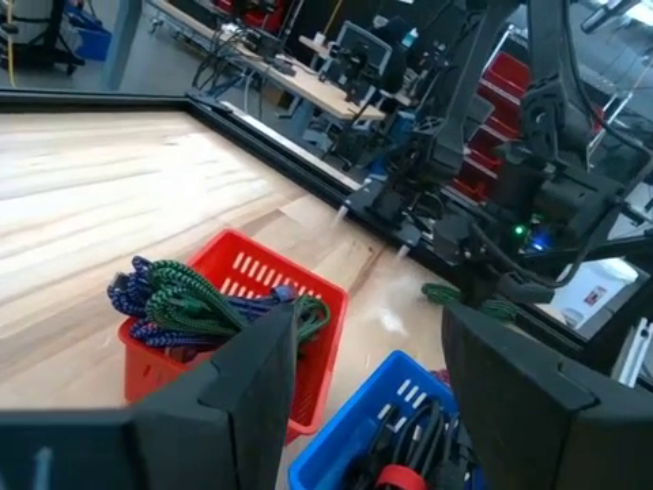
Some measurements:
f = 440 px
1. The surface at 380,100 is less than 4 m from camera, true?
Yes.
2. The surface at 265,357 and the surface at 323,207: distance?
Approx. 0.582 m.
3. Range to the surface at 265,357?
Approx. 0.075 m.
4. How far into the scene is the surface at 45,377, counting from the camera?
Approx. 0.241 m.
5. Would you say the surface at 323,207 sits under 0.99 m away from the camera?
Yes.
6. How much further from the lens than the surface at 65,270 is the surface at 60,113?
Approx. 0.191 m.
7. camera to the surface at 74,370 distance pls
Approx. 0.253 m.
